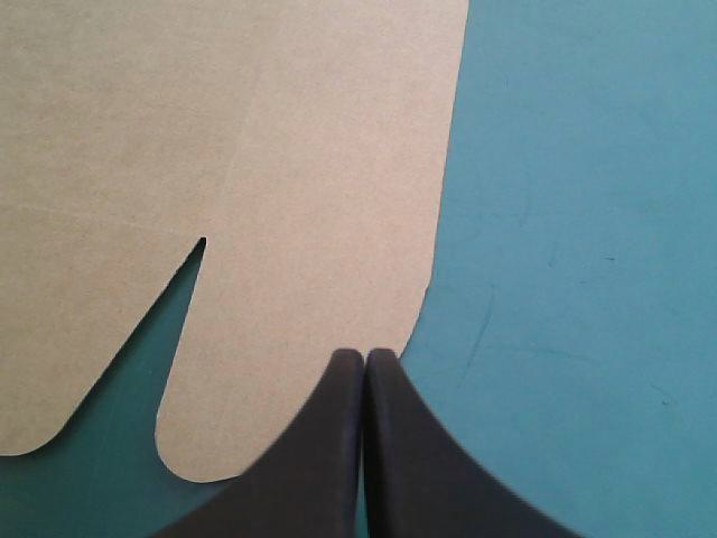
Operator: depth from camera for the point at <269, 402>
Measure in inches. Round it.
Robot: It's 8 in away.
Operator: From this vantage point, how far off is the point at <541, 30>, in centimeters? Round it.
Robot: 30 cm or so.
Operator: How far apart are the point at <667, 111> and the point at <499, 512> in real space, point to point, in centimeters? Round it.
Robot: Roughly 28 cm.
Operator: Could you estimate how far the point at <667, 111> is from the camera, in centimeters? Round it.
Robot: Close to 28 cm.
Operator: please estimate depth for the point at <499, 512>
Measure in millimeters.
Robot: Roughly 64 mm.
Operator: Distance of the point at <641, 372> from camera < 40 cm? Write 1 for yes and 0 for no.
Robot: 1
